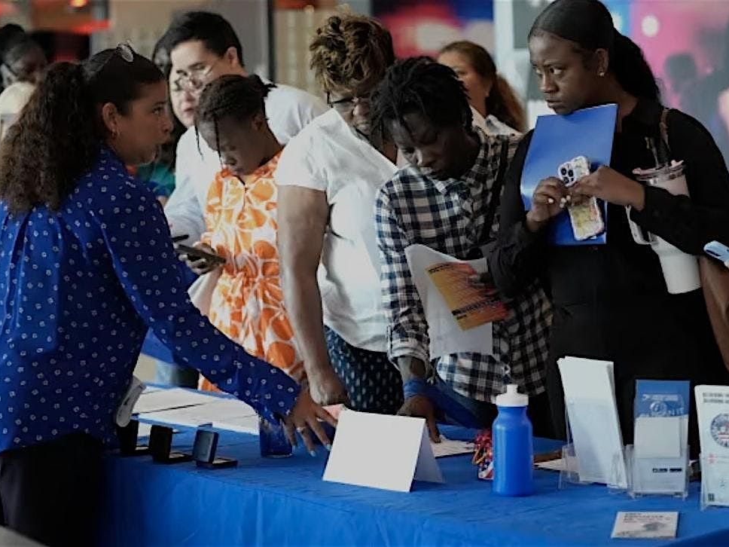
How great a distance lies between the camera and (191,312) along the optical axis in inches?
170

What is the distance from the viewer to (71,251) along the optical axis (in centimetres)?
419

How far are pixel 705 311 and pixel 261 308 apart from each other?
1.94 meters

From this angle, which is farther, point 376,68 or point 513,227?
point 376,68

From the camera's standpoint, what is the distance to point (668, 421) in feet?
12.0

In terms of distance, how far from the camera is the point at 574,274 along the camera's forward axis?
4258mm

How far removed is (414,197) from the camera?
4.80 meters

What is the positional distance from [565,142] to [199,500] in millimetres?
879

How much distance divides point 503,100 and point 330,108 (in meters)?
2.30

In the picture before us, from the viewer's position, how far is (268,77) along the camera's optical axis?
1647cm

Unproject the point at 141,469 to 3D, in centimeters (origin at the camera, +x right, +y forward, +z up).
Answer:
(-40, 447, -35)

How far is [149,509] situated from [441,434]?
2.09ft

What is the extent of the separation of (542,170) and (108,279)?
0.78m

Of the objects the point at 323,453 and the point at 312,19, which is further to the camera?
the point at 312,19

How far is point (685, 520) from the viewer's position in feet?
11.2

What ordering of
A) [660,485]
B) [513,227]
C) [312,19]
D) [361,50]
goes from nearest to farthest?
[660,485], [513,227], [361,50], [312,19]

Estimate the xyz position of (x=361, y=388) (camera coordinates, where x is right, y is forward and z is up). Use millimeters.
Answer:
(-6, 5501, -255)

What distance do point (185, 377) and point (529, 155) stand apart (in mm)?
3035

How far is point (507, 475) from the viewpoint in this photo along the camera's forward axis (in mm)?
3753

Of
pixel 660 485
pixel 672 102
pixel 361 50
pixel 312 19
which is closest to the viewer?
pixel 660 485

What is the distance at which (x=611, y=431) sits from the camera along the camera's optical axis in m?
3.78

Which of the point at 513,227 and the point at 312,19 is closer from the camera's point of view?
the point at 513,227

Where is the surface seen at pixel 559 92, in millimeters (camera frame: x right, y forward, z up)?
(337, 4265, 312)
